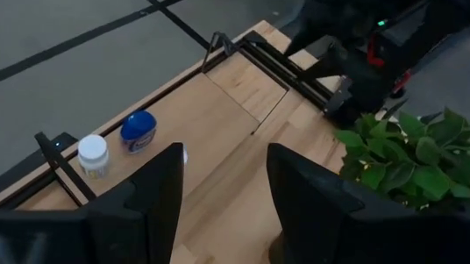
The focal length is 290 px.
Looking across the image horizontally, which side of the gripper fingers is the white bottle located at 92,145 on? Left.
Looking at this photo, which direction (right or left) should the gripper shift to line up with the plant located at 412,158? Right.
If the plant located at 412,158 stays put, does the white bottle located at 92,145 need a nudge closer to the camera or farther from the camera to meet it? Closer.
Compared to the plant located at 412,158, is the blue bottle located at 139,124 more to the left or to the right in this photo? Left.
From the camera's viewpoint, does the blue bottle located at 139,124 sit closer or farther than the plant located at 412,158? Farther.
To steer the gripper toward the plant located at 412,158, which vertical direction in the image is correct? Down.
